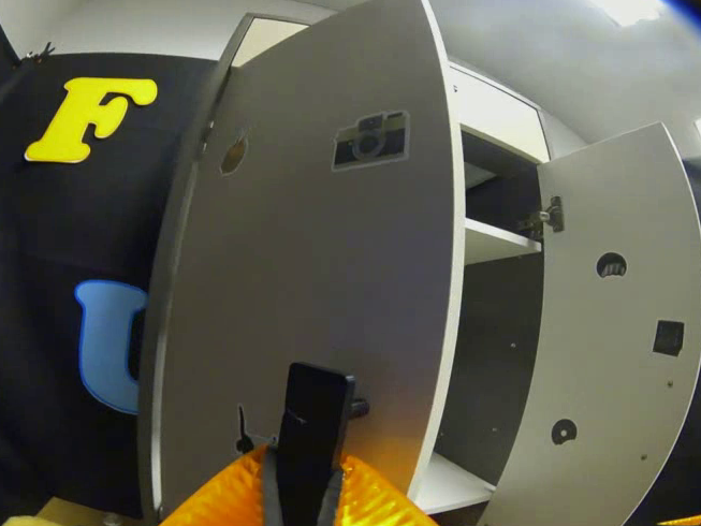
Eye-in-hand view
Check whether pixel (476,87) lies at a greater depth than pixel (446,434). Return a boolean.
false

How far off is pixel (565,201) from whoever took this picture (centimetres)?
42.8cm

Check if pixel (39,298) is closer to camera than pixel (391,394). Return a boolean.
false

So how far away from us is pixel (50,503) in this picture (centimetres)?
37.7cm

